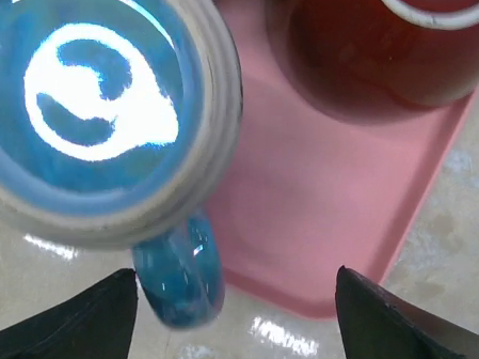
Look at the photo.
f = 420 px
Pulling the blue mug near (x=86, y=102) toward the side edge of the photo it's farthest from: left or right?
right
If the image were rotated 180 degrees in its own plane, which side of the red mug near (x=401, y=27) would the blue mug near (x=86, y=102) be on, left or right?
right
